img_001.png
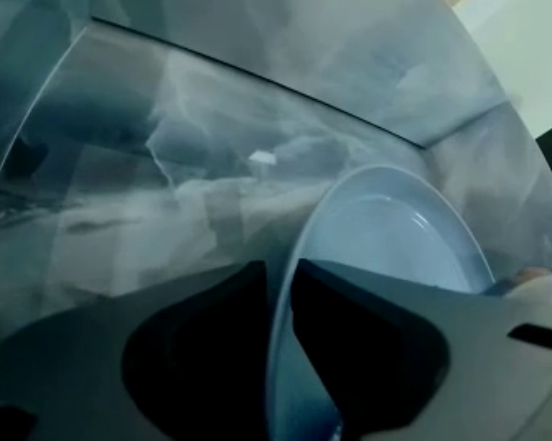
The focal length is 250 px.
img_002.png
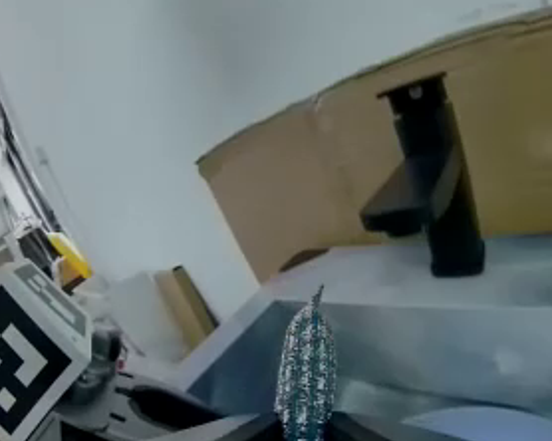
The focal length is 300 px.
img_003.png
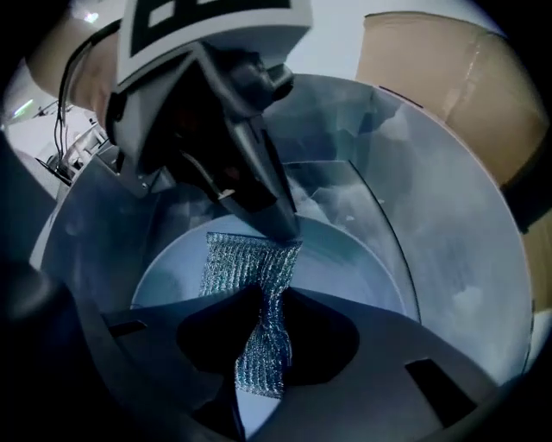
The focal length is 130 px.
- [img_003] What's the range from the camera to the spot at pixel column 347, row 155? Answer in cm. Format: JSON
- {"answer_cm": 19.8}
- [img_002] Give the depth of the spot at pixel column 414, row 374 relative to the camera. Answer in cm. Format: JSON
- {"answer_cm": 26.4}
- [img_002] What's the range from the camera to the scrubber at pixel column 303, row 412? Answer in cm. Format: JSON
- {"answer_cm": 9.2}
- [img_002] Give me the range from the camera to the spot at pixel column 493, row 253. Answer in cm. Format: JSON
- {"answer_cm": 23.5}
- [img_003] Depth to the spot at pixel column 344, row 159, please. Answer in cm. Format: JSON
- {"answer_cm": 20.6}
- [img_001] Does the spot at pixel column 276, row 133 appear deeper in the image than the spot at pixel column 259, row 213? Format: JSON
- {"answer": true}
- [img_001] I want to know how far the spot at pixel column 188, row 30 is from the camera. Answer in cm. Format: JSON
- {"answer_cm": 11.9}
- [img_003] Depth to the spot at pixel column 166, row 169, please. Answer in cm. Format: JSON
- {"answer_cm": 6.1}
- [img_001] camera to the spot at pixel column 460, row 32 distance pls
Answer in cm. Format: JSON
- {"answer_cm": 12.5}
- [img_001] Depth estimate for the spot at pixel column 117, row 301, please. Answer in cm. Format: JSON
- {"answer_cm": 9.8}
